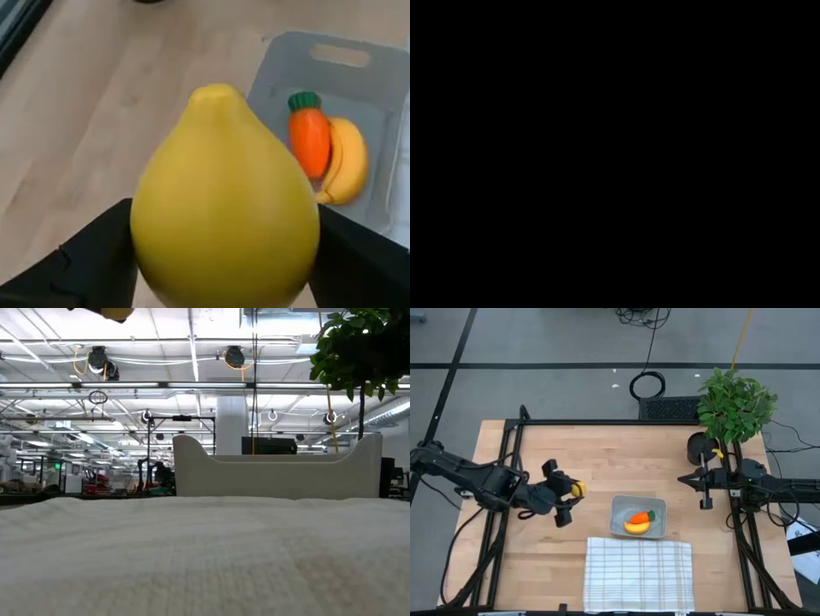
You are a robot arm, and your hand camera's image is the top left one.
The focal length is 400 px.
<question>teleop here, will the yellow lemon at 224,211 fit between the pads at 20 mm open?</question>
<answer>No</answer>
